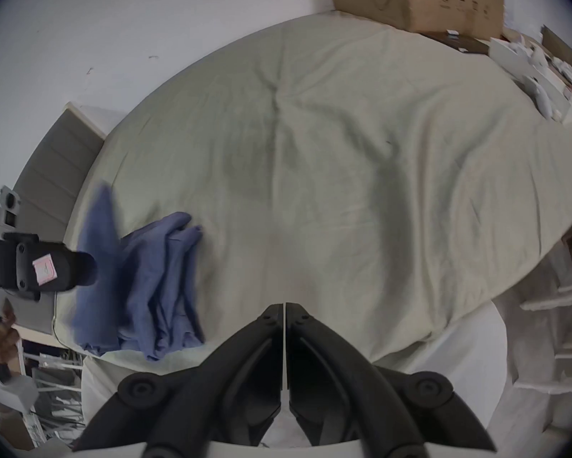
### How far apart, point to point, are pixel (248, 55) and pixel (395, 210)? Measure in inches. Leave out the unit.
25.2

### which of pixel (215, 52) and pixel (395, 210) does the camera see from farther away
pixel (215, 52)

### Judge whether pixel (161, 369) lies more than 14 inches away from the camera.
no

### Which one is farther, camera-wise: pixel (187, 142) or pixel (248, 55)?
pixel (248, 55)

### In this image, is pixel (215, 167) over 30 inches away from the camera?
no

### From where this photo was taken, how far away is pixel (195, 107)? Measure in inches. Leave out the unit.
15.7

